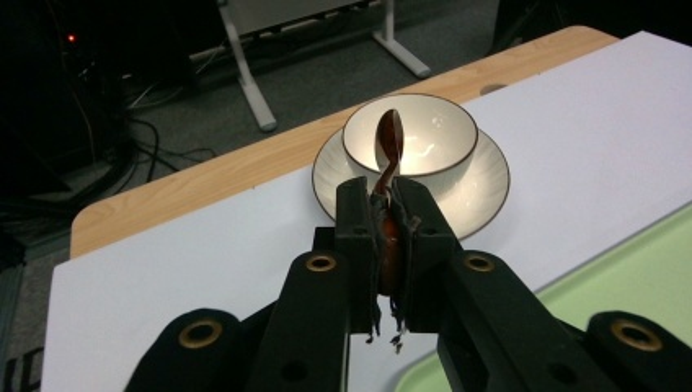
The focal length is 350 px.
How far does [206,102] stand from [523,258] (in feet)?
5.410

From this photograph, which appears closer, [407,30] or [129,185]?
[129,185]

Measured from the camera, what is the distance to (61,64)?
1.020 meters

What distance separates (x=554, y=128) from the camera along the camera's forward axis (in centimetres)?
39.3

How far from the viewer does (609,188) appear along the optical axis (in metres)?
0.331

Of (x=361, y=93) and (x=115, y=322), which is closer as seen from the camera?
(x=115, y=322)

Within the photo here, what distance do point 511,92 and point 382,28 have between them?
1.502 meters

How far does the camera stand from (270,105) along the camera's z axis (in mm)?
1564

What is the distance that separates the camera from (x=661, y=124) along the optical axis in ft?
1.252

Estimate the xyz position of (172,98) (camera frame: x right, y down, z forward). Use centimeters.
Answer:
(-82.9, -46.5, 169.3)

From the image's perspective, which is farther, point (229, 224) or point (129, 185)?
point (129, 185)

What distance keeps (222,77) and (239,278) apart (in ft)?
5.571

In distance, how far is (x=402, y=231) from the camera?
0.087m

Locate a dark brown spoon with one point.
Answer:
(387, 142)

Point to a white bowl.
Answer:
(408, 134)

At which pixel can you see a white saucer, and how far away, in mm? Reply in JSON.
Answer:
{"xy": [480, 191], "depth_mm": 323}

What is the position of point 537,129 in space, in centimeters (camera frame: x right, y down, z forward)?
(21.6, -7.3, 39.2)

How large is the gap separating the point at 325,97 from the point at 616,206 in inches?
53.67

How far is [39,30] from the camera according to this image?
95.2cm

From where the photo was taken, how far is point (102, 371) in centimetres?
26.4
